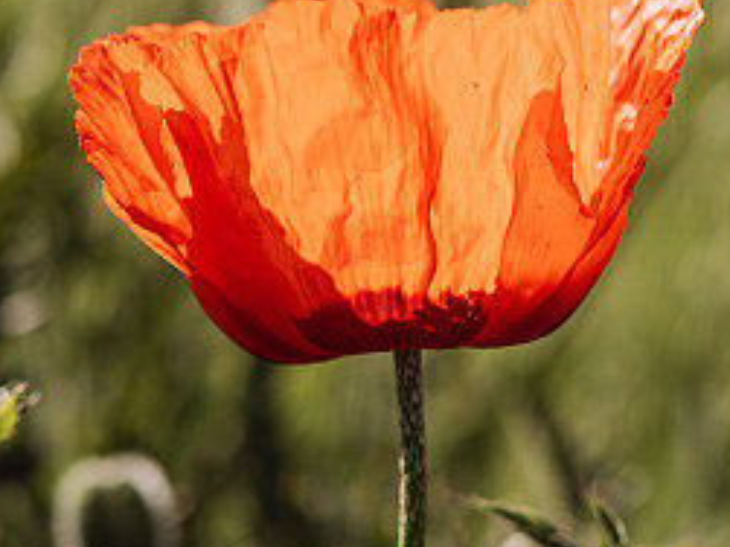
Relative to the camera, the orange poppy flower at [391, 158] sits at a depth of 464 mm.
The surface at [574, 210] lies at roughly 461 mm from the camera.
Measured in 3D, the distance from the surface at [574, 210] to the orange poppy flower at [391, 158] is 25 mm.
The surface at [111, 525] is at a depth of 585 mm.
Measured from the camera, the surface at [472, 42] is 469 mm away.
